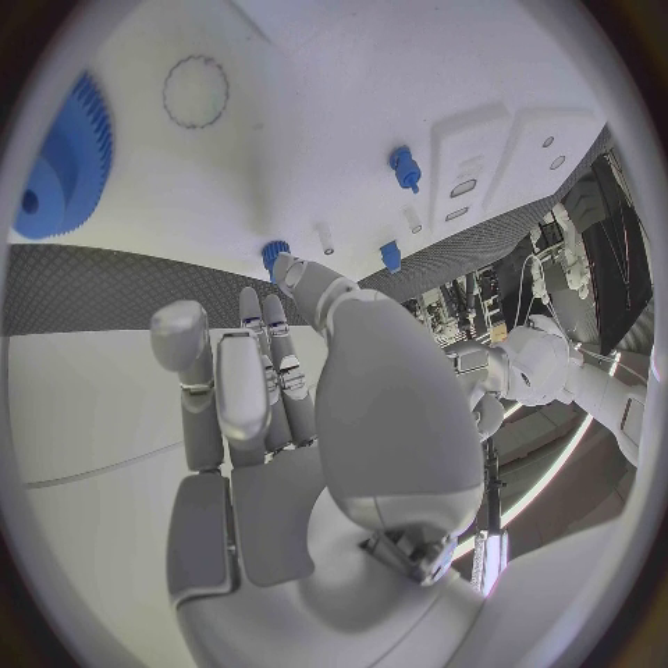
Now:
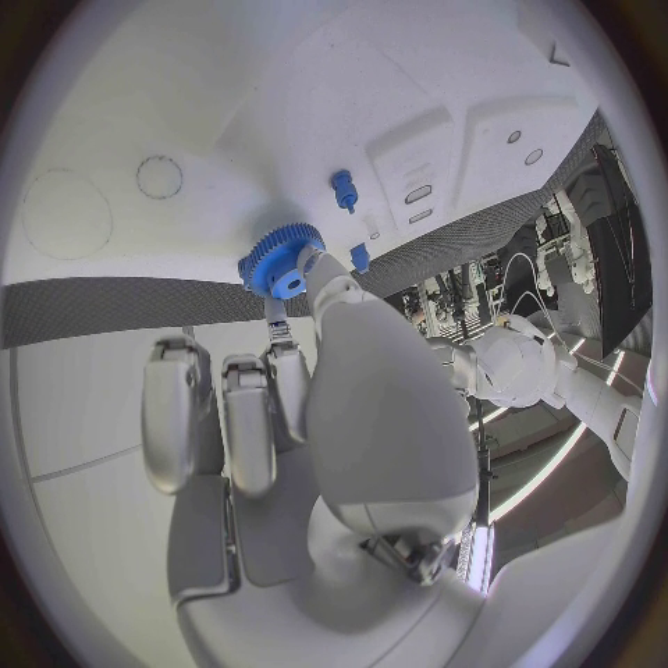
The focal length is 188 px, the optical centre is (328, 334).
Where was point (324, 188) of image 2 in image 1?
[382, 165]
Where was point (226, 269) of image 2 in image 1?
[247, 256]
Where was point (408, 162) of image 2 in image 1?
[466, 150]
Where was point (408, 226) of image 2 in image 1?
[443, 223]
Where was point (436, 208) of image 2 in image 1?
[472, 206]
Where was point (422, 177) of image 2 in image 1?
[472, 169]
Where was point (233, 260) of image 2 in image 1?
[257, 245]
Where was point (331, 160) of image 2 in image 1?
[398, 132]
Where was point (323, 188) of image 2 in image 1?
[380, 164]
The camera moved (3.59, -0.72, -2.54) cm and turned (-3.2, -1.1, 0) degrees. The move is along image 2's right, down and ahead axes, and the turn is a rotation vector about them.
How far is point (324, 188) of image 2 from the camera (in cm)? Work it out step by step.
Same point in image 1: (382, 165)
Lens distortion: too large to triangulate
Depth ≈ 11.1 cm
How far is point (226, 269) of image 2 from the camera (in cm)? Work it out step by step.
Same point in image 1: (247, 256)
Lens distortion: too large to triangulate
Depth ≈ 16.2 cm
